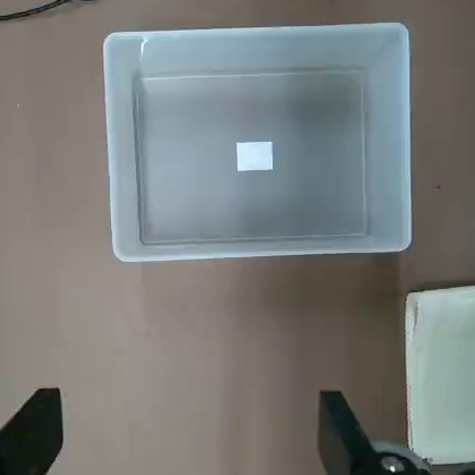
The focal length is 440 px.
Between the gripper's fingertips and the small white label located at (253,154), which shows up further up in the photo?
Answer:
the small white label located at (253,154)
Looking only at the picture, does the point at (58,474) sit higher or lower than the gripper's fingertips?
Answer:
lower
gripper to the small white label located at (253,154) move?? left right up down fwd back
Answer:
0.048m to the right, then 0.126m up, then 0.428m forward
